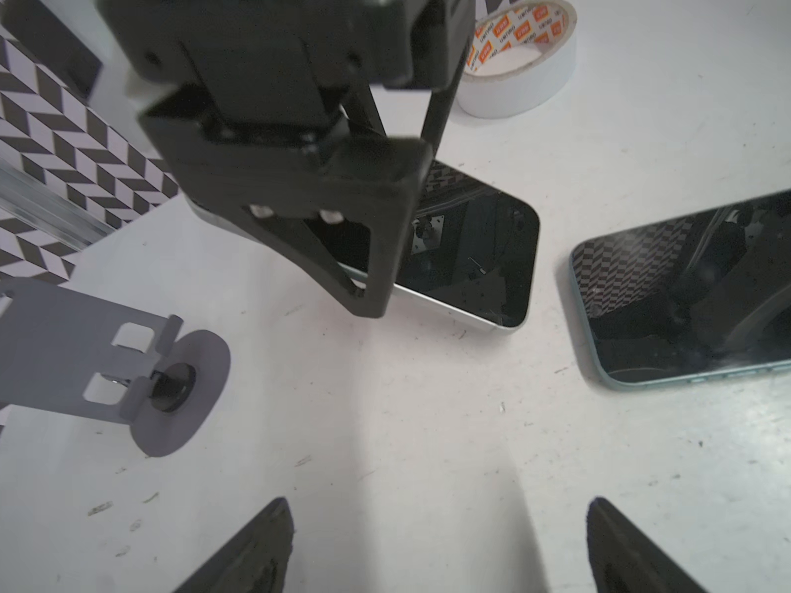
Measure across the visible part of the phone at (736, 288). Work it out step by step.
Real span: about 7.1 cm
Endpoints: (717, 208), (756, 372)
Apparent span = sqrt((756 - 717)^2 + (372 - 208)^2) = 169 px
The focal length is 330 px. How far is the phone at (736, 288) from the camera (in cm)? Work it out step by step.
Distance = focal length * real span / apparent span = 330 * 7.1 / 169 = 13.9 cm
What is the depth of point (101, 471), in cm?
23.1
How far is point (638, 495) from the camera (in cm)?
12.4
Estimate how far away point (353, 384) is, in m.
0.187
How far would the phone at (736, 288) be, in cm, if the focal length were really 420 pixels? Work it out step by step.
Distance = focal length * real span / apparent span = 420 * 7.1 / 169 = 17.6 cm
